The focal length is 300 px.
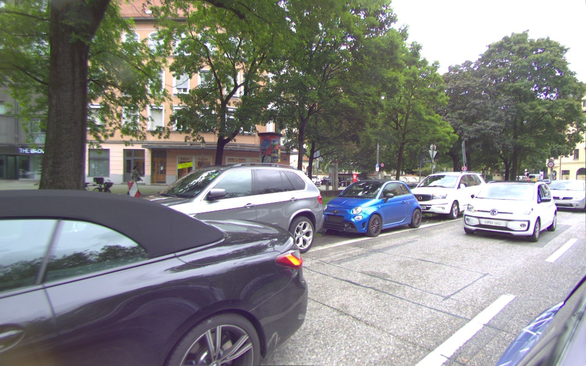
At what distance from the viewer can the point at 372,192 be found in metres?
8.52

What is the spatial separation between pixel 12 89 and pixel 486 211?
2480 cm

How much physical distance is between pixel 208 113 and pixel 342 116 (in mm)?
8906

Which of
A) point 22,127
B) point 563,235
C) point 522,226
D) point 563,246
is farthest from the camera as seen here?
point 22,127

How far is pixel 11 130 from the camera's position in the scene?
28.7 metres

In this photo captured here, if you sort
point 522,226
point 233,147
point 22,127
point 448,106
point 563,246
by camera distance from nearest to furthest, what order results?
point 563,246, point 522,226, point 22,127, point 233,147, point 448,106

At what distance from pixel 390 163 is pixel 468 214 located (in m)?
39.0

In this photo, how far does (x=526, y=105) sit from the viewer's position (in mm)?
30563

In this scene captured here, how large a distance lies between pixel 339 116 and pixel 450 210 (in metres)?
5.99

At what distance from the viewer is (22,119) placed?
1808 centimetres

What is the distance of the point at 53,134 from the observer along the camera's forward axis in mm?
8210

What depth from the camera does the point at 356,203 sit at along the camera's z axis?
796cm

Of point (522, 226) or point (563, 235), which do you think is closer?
point (522, 226)

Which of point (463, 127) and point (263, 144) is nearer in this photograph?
point (263, 144)

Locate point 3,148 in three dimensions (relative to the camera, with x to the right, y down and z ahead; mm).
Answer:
(-28225, -2924, 29934)

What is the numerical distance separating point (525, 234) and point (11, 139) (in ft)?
128

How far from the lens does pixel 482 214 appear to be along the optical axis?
7.84 metres

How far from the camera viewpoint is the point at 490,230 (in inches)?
302

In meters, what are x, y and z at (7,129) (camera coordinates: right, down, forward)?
(-26.62, -4.60, 28.67)

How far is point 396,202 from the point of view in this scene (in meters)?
8.54

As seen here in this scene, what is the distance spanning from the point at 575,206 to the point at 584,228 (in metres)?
6.91

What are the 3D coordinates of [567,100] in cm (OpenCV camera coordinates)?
(2598, -711, 2831)

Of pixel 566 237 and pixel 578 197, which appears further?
pixel 578 197
